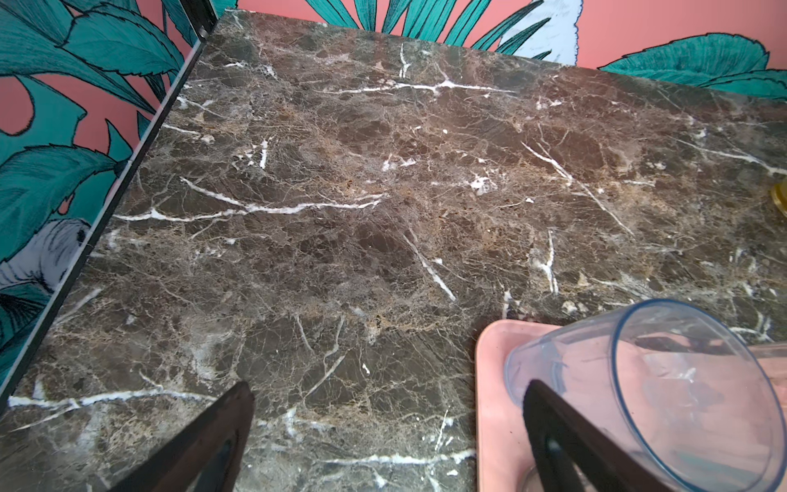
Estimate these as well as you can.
How far away from the fingertips is the tall bluish translucent tumbler at x=690, y=367? Give it in mm. Answer: approx. 193 mm
